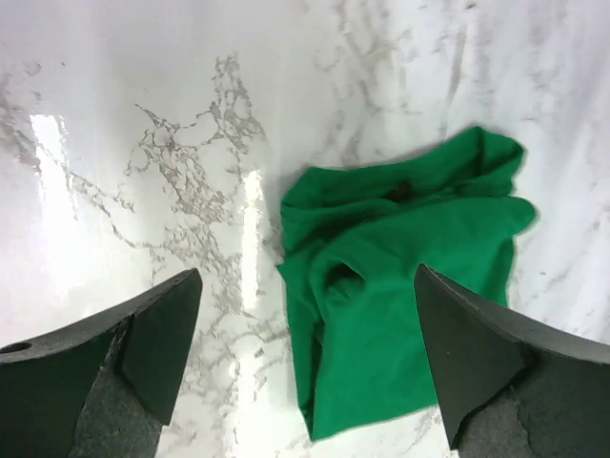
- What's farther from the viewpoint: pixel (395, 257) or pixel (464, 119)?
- pixel (464, 119)
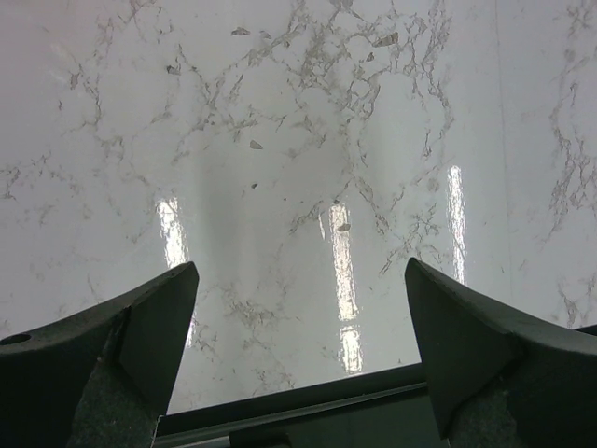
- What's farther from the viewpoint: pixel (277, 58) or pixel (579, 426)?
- pixel (277, 58)
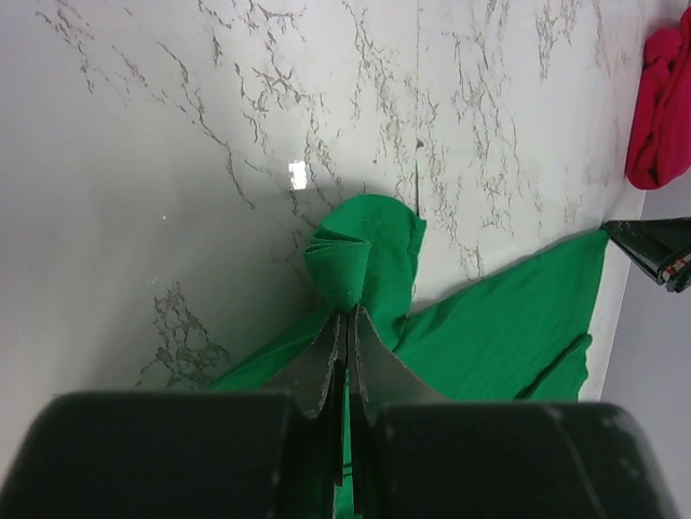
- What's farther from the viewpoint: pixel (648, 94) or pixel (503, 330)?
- pixel (648, 94)
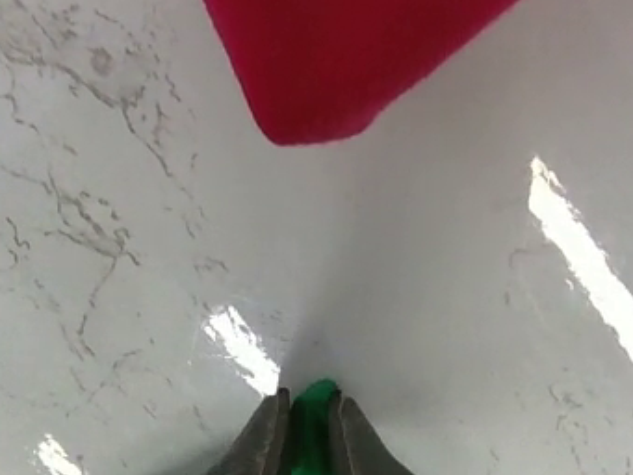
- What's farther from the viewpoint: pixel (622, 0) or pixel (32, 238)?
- pixel (32, 238)
